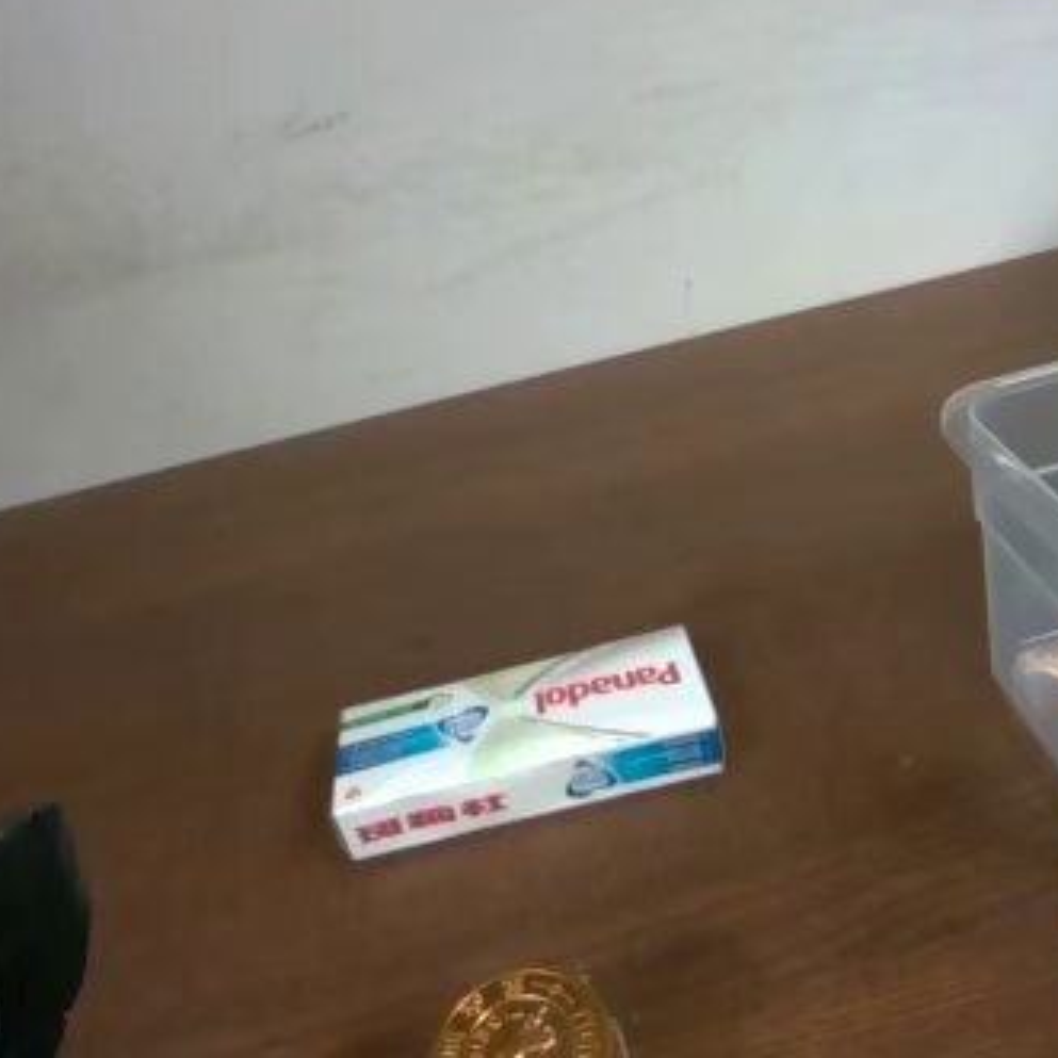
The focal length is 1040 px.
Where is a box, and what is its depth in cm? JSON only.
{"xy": [567, 733], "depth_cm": 32.6}
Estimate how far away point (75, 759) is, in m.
0.409
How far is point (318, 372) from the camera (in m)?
0.625
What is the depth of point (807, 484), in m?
0.471
